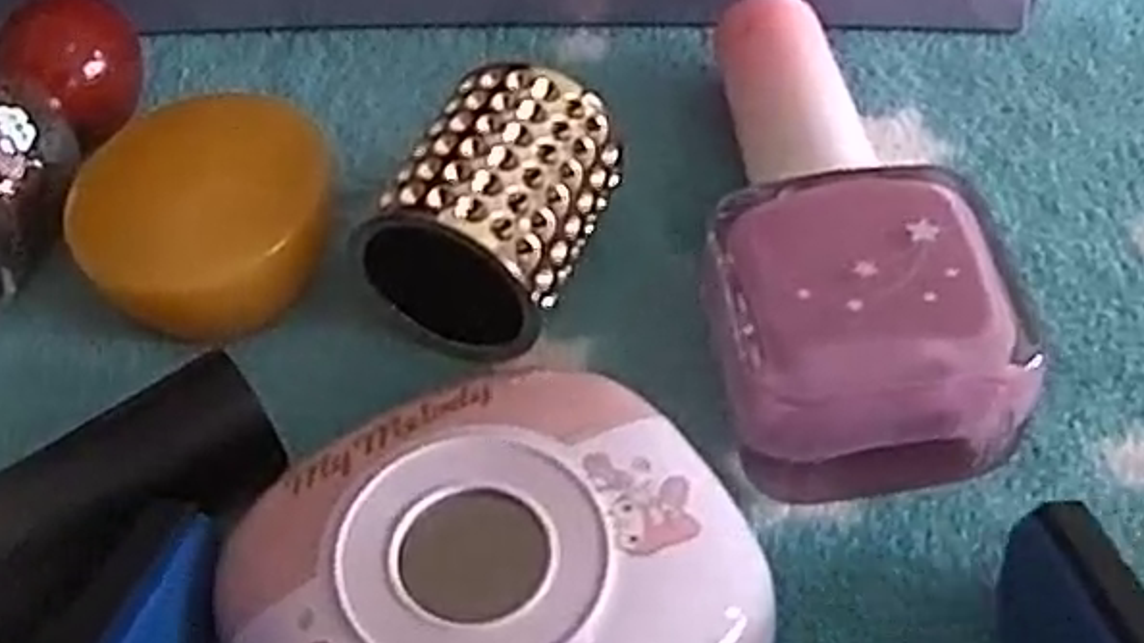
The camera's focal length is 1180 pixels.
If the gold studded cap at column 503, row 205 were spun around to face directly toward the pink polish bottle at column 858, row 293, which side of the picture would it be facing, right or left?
right
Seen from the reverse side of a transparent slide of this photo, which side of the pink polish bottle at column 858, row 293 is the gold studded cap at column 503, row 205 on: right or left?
right
